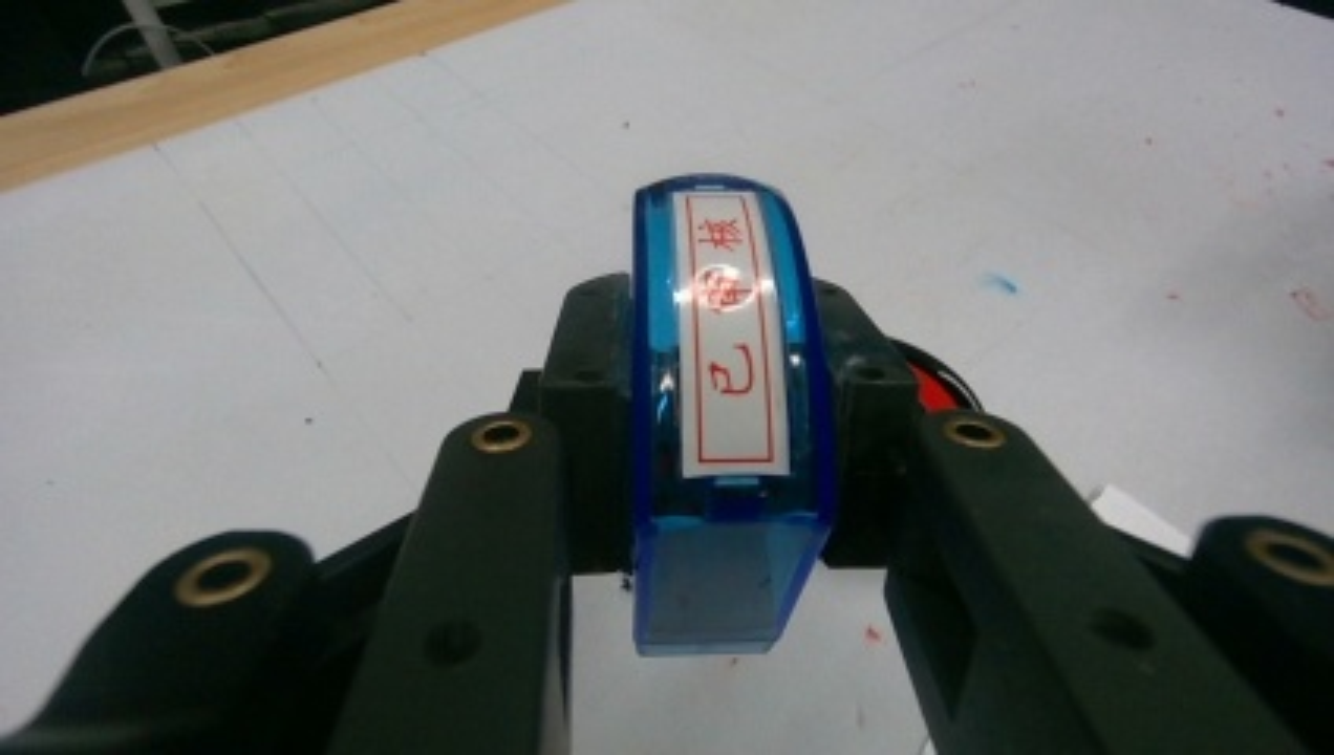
Input: Tell me the width of the translucent blue plastic stamp in the real world. Give it in mm. Format: JSON
Output: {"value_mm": 25}
Input: Check the length of the translucent blue plastic stamp. Give it in mm. Format: JSON
Output: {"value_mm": 75}
